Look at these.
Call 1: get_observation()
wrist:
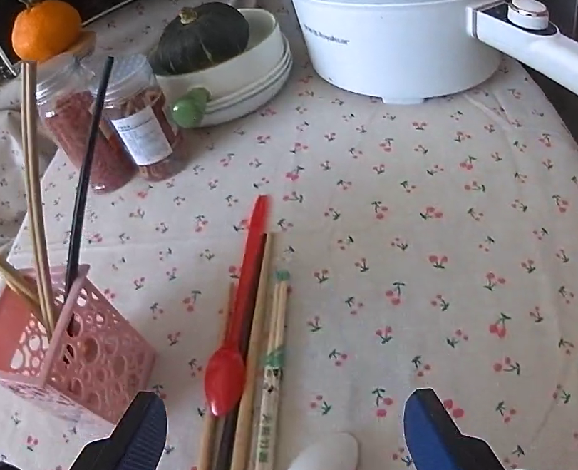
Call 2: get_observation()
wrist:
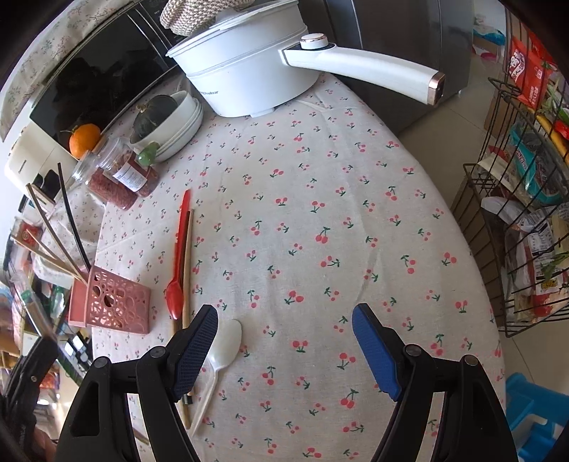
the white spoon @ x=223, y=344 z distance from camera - 195 millimeters
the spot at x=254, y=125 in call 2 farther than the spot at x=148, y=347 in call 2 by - 85 millimeters
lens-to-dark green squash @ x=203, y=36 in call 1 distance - 405 millimeters
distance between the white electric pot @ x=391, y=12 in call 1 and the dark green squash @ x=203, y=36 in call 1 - 186 millimeters
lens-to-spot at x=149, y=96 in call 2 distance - 388 millimeters
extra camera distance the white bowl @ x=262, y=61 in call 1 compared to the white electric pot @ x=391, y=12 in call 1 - 82 millimeters
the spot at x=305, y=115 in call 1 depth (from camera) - 437 millimeters
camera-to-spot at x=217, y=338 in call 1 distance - 298 millimeters
